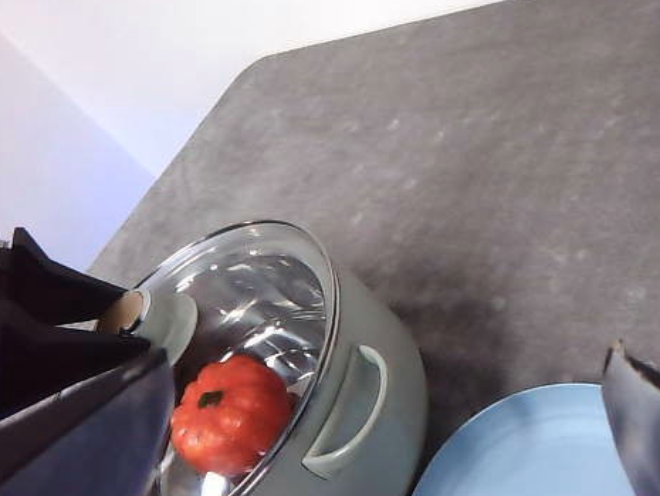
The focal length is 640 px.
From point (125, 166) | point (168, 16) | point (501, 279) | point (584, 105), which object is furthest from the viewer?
point (125, 166)

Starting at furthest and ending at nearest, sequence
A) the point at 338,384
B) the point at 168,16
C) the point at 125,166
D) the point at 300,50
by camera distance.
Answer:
the point at 125,166 → the point at 168,16 → the point at 300,50 → the point at 338,384

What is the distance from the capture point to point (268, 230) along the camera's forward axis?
1.546ft

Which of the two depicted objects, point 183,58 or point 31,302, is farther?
point 183,58

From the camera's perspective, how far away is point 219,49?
1126 millimetres

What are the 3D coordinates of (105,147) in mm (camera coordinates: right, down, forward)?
(-531, -241, 1584)

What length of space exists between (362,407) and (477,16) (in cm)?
57.0

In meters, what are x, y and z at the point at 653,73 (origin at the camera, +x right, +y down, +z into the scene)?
(0.280, -0.151, 0.532)

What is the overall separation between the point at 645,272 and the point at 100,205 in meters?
1.423

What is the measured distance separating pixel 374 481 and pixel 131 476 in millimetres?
284

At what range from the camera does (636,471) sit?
4.40 inches

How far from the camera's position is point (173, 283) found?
49.8 cm

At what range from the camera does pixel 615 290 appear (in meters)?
0.429

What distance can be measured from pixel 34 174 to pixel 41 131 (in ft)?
0.320

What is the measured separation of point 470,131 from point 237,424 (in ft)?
1.220

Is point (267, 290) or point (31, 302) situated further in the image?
point (267, 290)

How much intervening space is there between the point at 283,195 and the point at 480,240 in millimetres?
300

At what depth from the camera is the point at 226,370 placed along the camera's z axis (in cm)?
45.0

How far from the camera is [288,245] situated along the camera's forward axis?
0.461 meters

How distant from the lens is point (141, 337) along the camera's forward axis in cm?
39.0

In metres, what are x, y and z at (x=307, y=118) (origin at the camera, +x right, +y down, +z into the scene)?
(-0.030, -0.172, 0.853)

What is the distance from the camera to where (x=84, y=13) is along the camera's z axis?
122.7cm

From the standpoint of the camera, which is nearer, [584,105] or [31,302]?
[31,302]
